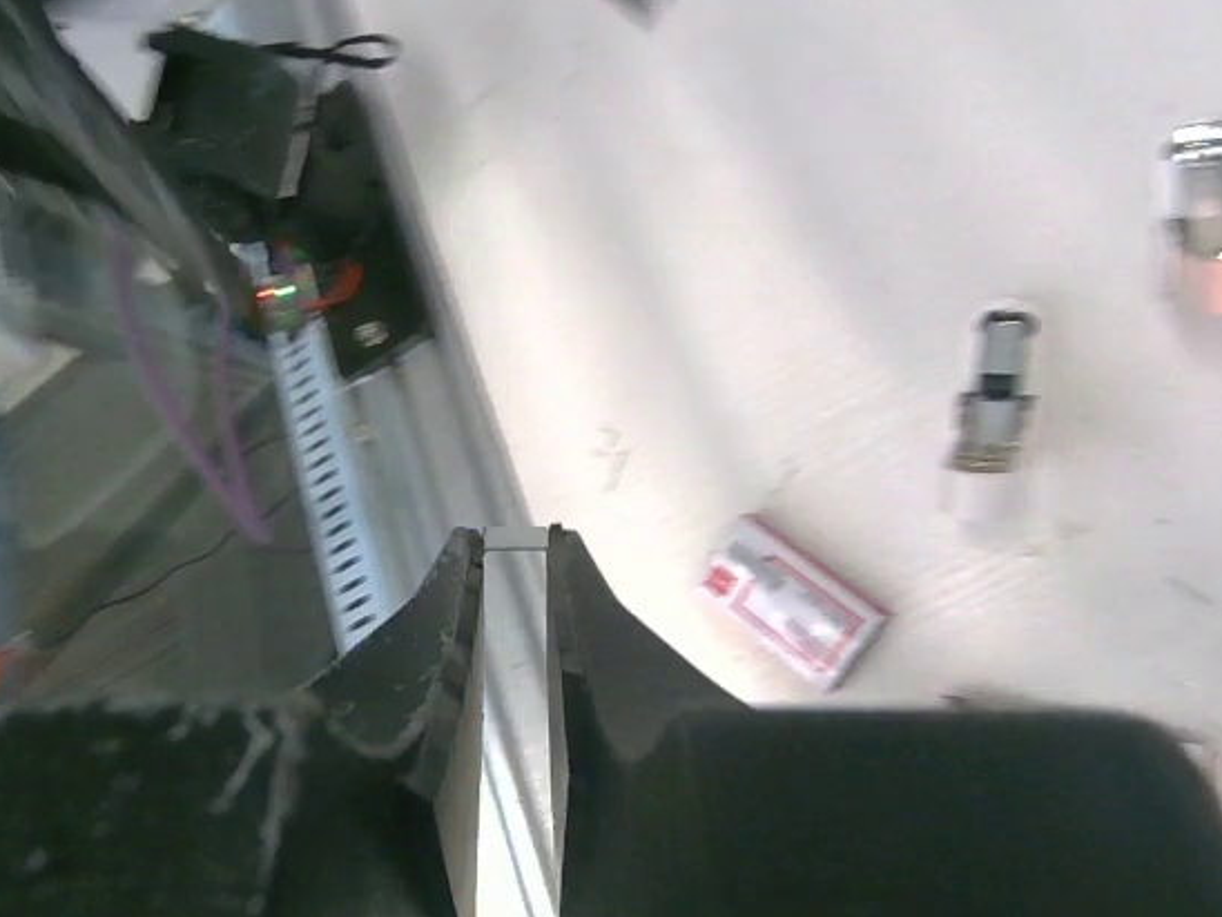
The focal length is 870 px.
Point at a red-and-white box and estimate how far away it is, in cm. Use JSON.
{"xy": [808, 616], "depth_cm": 33.3}
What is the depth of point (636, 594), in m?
0.388
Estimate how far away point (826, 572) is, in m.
0.338
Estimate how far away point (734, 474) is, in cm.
37.6
